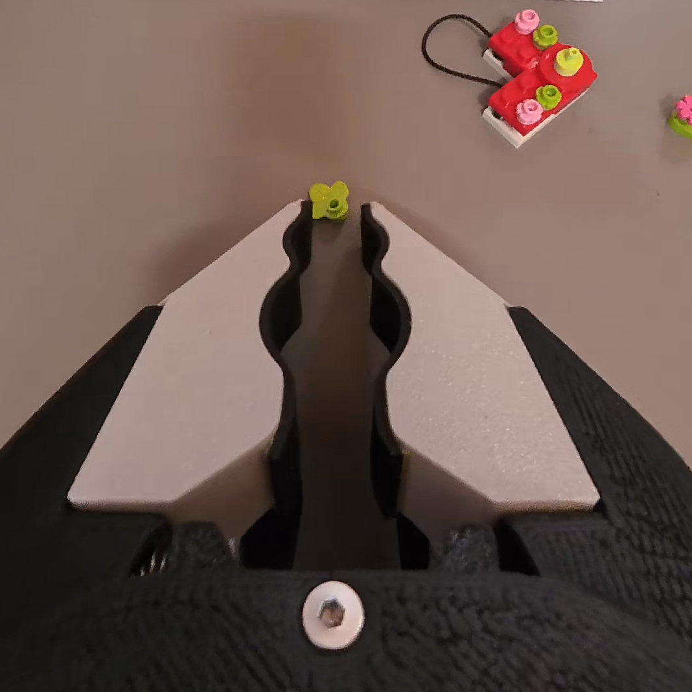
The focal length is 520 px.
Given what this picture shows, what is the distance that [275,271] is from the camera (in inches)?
4.07

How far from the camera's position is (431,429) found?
0.250 ft

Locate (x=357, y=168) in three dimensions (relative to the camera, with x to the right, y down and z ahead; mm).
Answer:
(3, -58, 159)

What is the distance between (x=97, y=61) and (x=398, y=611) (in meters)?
0.188

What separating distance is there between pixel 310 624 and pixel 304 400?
0.095 metres

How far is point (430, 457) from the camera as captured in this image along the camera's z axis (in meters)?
0.073

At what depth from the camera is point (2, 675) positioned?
52mm

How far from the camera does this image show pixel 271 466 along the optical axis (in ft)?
0.245

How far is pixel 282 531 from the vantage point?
0.145m

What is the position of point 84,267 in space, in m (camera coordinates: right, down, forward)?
(-0.080, -0.025, 0.155)

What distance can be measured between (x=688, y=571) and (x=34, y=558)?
7.2 cm

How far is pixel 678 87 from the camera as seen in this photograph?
0.529ft

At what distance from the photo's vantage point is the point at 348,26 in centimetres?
16.5

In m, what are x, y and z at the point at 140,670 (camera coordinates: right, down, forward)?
(-0.019, 0.028, 0.052)

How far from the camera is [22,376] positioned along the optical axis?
15.1 cm
